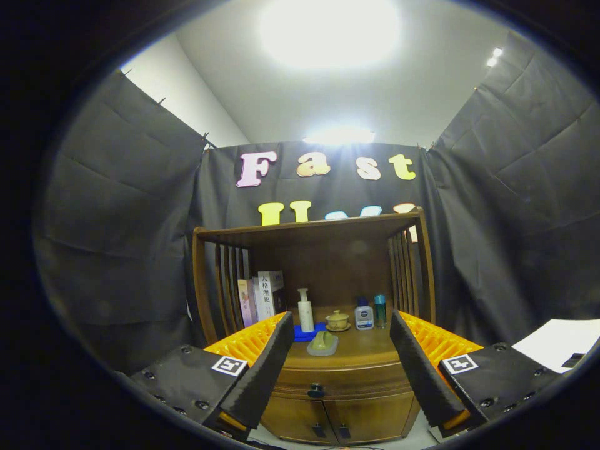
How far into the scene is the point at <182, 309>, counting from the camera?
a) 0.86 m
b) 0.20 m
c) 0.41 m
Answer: a) 0.86 m
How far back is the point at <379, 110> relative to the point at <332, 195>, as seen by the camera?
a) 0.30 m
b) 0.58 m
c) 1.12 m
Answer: c) 1.12 m
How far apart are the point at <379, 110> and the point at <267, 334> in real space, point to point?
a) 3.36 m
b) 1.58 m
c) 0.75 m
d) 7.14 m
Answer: a) 3.36 m
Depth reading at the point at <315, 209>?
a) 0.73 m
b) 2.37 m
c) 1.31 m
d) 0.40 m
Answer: c) 1.31 m
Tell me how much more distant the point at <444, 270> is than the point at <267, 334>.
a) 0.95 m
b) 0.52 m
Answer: a) 0.95 m
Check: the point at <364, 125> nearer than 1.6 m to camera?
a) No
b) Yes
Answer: a) No
